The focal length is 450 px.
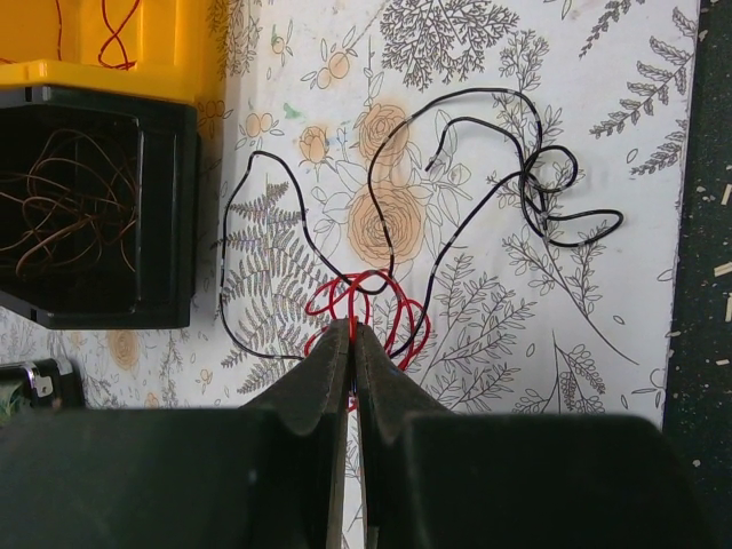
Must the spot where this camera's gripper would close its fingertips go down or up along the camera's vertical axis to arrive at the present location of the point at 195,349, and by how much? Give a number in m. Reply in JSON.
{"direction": "down", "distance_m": 0.028}

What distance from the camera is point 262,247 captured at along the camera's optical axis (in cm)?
25.0

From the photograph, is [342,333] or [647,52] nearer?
[342,333]

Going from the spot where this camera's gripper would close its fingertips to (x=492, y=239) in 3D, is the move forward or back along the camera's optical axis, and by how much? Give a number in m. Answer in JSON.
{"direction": "forward", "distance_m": 0.033}

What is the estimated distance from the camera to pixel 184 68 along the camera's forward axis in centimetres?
22.6

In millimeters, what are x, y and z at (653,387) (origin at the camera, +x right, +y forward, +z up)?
(105, 157, -38)

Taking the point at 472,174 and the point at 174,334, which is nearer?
the point at 472,174

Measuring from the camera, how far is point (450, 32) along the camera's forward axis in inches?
7.25

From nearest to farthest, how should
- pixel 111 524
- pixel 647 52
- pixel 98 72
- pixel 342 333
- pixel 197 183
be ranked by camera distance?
1. pixel 111 524
2. pixel 342 333
3. pixel 647 52
4. pixel 98 72
5. pixel 197 183

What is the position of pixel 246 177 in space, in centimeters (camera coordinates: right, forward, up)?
(-6.2, 25.2, 5.7)

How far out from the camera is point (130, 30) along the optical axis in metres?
0.292

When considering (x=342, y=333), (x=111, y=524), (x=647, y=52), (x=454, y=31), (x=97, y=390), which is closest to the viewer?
(x=111, y=524)

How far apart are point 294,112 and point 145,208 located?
92mm

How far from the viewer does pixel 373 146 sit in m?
0.208

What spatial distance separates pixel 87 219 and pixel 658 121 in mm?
346

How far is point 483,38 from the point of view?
0.177 meters

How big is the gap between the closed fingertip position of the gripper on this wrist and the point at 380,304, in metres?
0.065

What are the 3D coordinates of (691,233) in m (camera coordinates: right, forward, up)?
(0.121, 0.161, 0.016)

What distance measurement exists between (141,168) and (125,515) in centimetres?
23.3

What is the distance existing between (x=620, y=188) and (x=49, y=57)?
0.373 meters

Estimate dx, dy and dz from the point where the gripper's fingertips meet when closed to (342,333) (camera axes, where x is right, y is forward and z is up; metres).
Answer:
(-0.003, -0.020, 0.002)

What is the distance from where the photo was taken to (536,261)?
0.174 meters

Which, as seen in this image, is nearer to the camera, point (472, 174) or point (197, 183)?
point (472, 174)

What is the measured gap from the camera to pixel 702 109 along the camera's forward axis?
0.156 metres

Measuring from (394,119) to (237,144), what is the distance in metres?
0.100

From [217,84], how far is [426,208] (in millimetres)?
151

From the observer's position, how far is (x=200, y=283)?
0.919 ft
